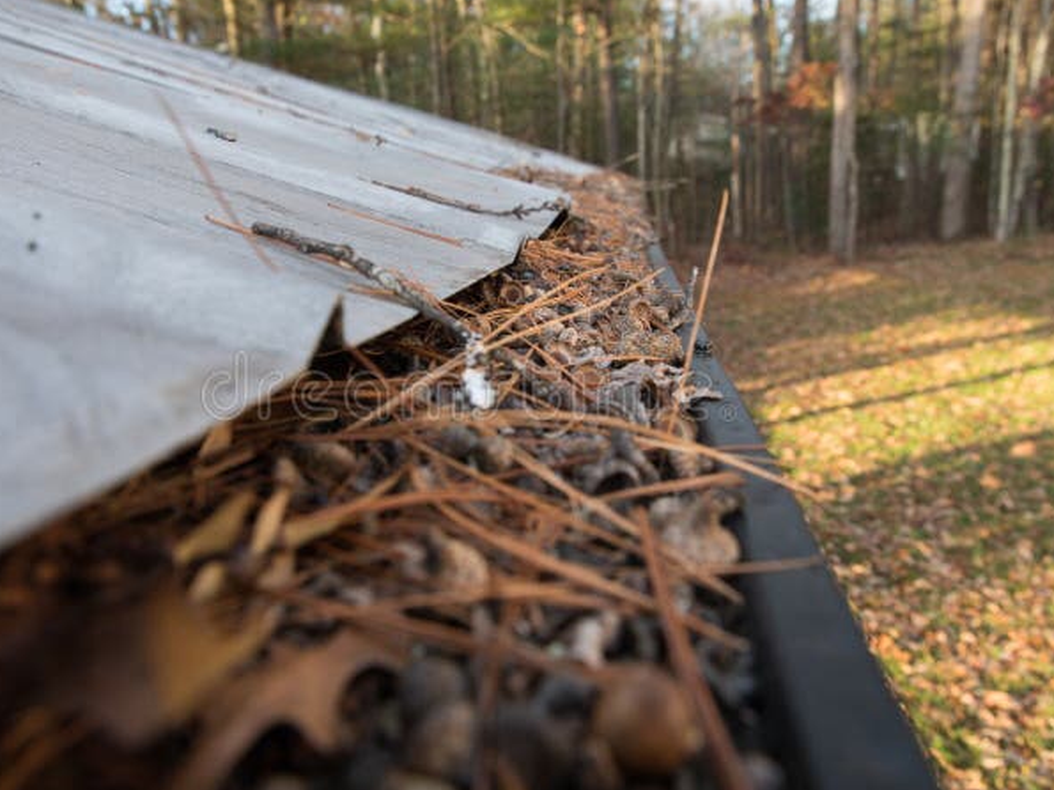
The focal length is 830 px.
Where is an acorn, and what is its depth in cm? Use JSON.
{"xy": [647, 720], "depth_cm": 12.7}
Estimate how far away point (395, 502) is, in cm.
14.6
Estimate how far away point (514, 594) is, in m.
0.139
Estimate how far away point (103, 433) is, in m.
0.127
